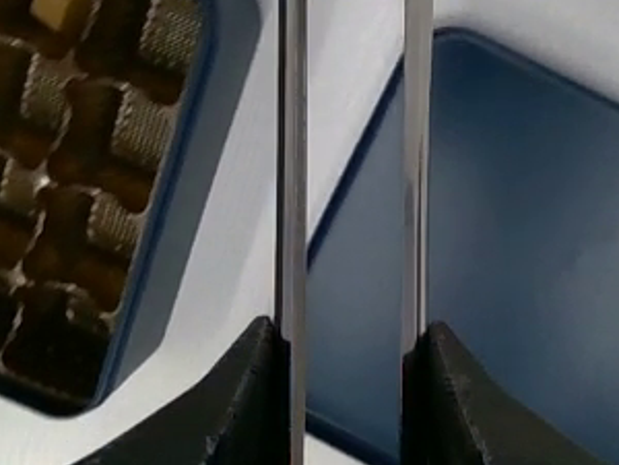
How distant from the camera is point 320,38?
31.9 centimetres

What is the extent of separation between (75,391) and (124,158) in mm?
97

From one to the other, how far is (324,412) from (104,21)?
0.187 metres

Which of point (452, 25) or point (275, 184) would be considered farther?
point (275, 184)

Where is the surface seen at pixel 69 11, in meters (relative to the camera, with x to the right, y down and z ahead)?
(-0.091, -0.084, 0.313)

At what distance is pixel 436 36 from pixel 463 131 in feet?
0.125

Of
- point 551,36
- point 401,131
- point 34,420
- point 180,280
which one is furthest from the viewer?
point 34,420

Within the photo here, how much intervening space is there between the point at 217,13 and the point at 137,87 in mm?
47

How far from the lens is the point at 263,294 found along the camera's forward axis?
354 millimetres

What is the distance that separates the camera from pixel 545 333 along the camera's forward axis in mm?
330

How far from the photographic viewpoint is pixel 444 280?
0.333 meters

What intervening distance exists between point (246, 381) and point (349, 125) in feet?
0.746

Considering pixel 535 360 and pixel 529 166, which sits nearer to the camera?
pixel 529 166

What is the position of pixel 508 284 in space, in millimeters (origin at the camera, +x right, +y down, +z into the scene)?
(82, 21, 328)

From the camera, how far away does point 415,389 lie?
13.6 cm

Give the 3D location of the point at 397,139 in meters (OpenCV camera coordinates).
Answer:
(0.035, -0.037, 0.322)

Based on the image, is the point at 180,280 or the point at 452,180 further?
the point at 180,280

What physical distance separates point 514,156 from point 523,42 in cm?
4.3

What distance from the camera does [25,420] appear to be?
40.0cm

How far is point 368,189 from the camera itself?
0.330 metres

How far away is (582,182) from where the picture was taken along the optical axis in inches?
12.21

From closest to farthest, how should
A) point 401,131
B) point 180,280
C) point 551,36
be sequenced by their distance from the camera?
point 551,36
point 401,131
point 180,280

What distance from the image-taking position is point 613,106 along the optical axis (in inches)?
11.76
